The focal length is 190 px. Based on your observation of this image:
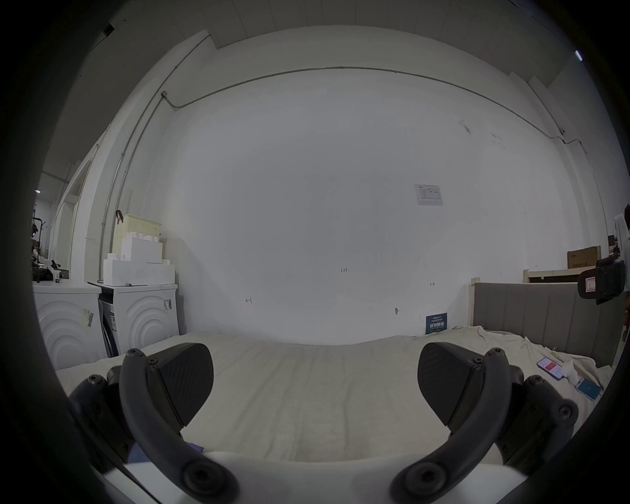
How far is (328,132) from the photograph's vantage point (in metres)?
1.280

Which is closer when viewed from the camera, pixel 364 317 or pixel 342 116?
pixel 364 317

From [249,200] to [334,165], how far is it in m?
0.666

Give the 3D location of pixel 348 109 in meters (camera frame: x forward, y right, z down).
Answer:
(1.294, 0.286, -1.248)

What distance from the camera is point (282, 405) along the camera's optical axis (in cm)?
45.5

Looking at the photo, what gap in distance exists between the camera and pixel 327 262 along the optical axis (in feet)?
3.835

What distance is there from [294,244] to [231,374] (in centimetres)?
84.2

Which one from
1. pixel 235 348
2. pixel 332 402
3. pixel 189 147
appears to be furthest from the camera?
pixel 189 147

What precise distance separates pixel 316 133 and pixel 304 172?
38.6cm

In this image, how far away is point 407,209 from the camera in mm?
1156

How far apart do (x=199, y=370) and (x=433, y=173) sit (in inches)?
63.31

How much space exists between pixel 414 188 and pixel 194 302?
1879 millimetres

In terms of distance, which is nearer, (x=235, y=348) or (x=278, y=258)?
(x=235, y=348)

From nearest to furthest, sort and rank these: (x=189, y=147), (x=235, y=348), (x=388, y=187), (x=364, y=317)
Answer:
(x=235, y=348) → (x=364, y=317) → (x=388, y=187) → (x=189, y=147)

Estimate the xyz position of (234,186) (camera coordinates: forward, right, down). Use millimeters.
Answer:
(1307, -629, -515)

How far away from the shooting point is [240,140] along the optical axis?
4.465 feet

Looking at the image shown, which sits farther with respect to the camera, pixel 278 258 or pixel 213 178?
pixel 213 178

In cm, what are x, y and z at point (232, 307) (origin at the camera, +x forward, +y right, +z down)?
(119.8, -58.5, 39.0)

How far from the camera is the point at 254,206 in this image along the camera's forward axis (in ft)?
4.155

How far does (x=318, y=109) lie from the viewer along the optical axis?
132.0cm

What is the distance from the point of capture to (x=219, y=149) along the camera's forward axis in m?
1.377

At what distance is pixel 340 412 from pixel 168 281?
1397 millimetres

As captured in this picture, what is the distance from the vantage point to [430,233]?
1.121 metres
